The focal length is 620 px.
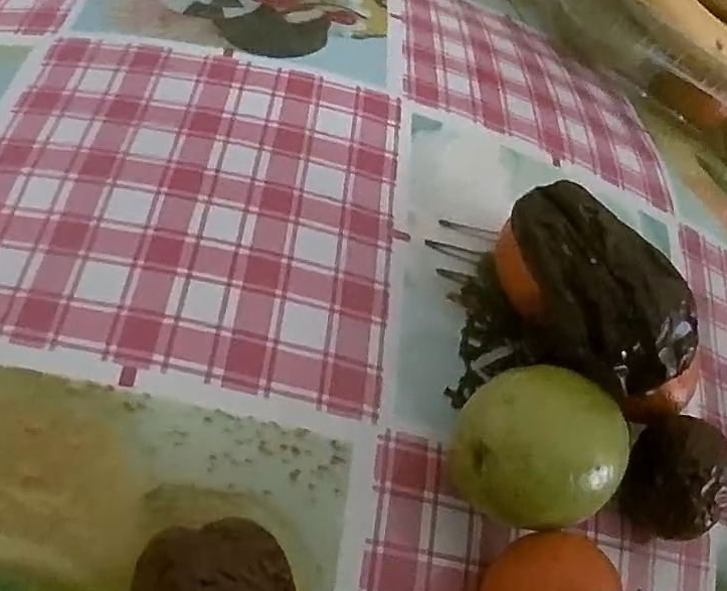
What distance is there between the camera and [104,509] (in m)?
0.115

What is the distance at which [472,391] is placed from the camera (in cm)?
16.3

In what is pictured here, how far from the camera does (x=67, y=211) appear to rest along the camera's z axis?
15.3 centimetres

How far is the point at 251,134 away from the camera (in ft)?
0.612

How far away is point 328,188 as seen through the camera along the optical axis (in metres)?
0.184

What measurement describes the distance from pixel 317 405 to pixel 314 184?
0.230 ft

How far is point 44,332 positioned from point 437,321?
102mm

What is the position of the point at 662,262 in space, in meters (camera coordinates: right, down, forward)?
(0.072, -0.013, 0.139)

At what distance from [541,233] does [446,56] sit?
13.1 cm

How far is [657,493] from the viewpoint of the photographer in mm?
146

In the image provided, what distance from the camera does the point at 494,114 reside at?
0.753 ft

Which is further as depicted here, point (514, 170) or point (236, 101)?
point (514, 170)

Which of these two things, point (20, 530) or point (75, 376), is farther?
point (75, 376)

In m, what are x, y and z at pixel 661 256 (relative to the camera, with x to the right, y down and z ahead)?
(0.073, -0.014, 0.140)

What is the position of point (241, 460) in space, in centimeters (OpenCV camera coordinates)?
(-2.7, 3.7, 13.2)

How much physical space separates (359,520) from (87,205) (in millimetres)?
108

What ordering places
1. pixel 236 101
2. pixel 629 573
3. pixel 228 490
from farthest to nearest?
pixel 236 101
pixel 629 573
pixel 228 490

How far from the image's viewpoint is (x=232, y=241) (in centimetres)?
16.3

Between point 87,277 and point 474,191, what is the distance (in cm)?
12.4

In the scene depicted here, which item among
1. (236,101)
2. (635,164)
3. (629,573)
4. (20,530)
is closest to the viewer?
(20,530)

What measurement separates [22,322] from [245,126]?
3.64 inches

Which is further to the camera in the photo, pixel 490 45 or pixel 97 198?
pixel 490 45

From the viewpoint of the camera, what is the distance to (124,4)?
0.207 m
